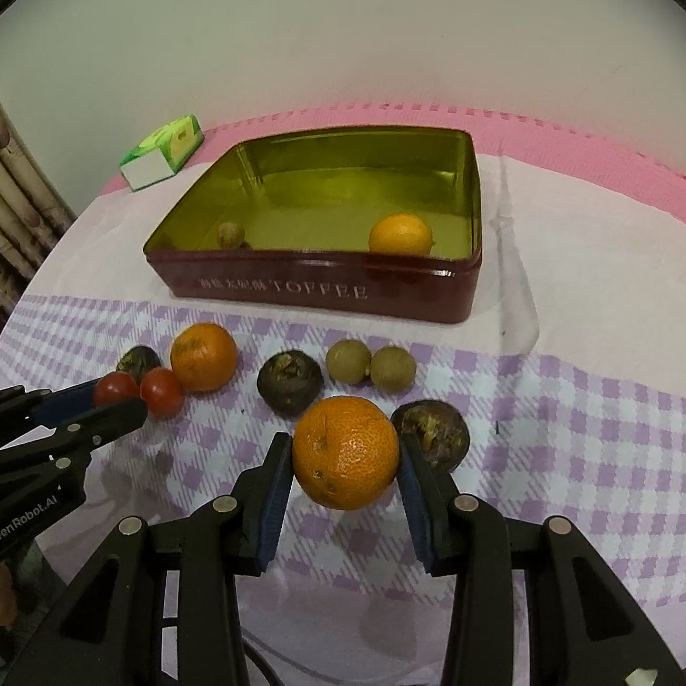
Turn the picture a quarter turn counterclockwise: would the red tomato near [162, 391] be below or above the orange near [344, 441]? Below.
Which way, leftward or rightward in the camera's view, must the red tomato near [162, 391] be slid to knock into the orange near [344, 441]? Rightward.
